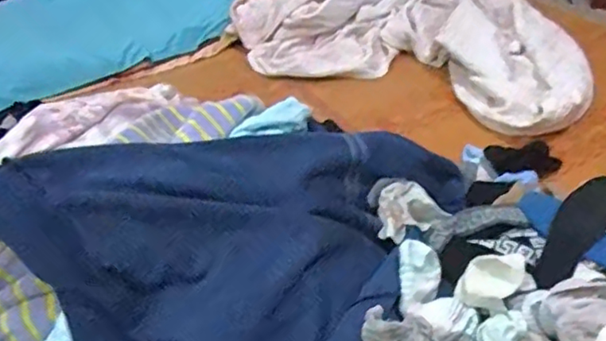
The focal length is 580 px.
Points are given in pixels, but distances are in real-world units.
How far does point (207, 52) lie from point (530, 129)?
0.82 m

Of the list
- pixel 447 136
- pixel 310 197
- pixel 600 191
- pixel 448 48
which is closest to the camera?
pixel 310 197

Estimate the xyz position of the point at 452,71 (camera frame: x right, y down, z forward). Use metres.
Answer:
(0.358, -0.228, 1.387)

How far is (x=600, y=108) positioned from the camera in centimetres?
121.4

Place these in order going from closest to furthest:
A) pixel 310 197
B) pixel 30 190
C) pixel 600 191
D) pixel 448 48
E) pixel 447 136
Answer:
1. pixel 30 190
2. pixel 310 197
3. pixel 600 191
4. pixel 447 136
5. pixel 448 48

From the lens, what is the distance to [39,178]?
0.64 meters

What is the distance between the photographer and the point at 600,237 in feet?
2.81

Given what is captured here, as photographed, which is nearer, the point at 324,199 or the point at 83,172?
the point at 83,172

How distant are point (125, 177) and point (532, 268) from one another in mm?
562

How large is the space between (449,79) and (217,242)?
2.961ft

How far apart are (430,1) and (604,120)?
0.56 m

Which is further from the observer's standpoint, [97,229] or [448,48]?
[448,48]

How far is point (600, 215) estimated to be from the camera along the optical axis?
86.6 cm

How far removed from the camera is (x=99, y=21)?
1.52 m

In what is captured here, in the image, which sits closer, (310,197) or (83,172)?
(83,172)

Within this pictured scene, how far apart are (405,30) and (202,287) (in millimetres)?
981

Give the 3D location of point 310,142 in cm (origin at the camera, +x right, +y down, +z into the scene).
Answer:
(1.3, -3.6, 83.5)

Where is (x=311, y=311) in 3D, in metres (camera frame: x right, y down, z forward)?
(0.011, 0.168, 0.674)

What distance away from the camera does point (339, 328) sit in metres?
0.68

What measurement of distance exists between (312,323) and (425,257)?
20.9 centimetres

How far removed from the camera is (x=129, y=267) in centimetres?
64.6

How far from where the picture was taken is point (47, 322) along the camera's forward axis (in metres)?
0.65

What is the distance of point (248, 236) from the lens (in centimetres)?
69.8
